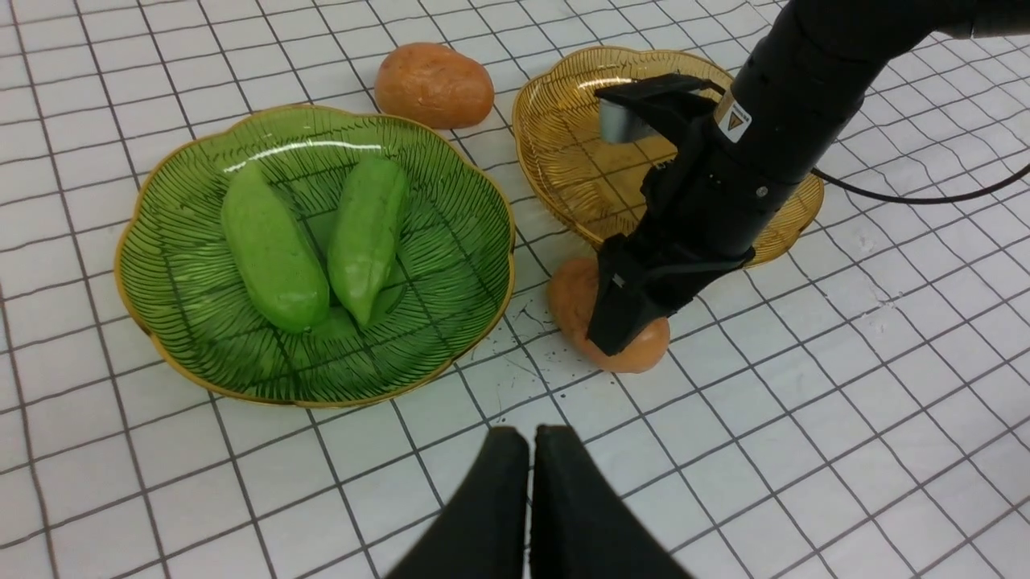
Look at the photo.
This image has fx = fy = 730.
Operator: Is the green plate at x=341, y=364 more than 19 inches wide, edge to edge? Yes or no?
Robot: No
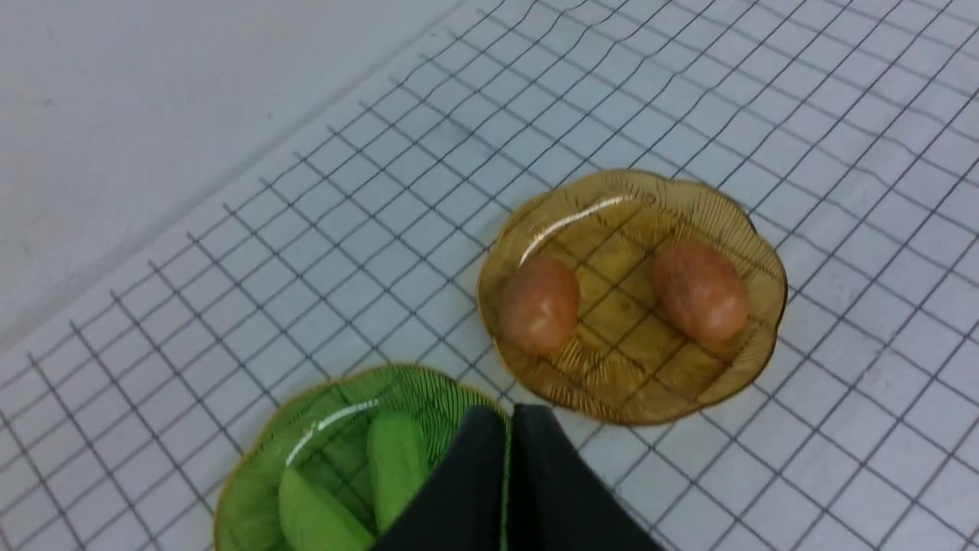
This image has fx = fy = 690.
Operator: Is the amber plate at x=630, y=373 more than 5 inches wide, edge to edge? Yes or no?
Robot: Yes
